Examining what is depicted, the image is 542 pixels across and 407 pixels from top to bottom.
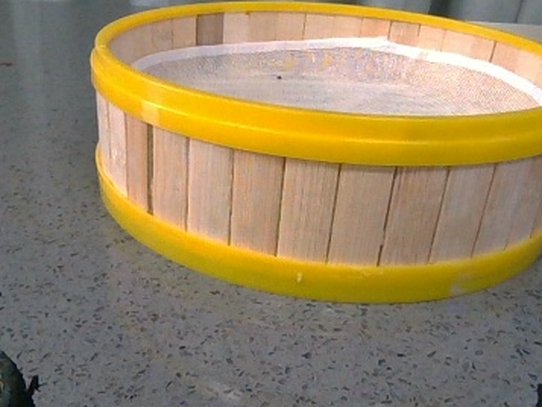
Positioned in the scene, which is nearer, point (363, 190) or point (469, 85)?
point (363, 190)

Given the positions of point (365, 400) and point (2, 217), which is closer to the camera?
point (365, 400)

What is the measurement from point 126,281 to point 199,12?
7.67 inches

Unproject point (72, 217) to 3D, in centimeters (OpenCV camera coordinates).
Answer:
(-8.7, 0.6, 26.0)

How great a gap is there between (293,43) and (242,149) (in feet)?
0.687

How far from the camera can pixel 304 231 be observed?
0.207m

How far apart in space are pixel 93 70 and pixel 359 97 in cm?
16.4

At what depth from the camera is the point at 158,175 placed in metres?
0.224

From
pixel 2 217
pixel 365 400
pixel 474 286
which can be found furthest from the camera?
pixel 2 217

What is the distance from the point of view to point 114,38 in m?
0.283

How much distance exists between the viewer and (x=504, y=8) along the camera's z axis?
2.481ft

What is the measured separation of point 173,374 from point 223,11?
0.823 ft

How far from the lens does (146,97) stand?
0.699 feet

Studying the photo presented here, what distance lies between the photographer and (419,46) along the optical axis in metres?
0.377

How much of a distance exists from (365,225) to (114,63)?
0.112 m

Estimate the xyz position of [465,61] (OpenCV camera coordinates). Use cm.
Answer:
(10.8, -7.9, 36.0)

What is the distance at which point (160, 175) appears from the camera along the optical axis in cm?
22.3

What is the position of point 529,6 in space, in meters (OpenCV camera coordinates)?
(0.298, -0.225, 0.755)

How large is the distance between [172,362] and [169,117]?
3.23 inches

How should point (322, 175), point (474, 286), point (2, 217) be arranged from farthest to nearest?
point (2, 217)
point (474, 286)
point (322, 175)

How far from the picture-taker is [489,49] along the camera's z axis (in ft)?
1.138

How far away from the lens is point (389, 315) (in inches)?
8.41

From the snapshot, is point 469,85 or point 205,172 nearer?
point 205,172
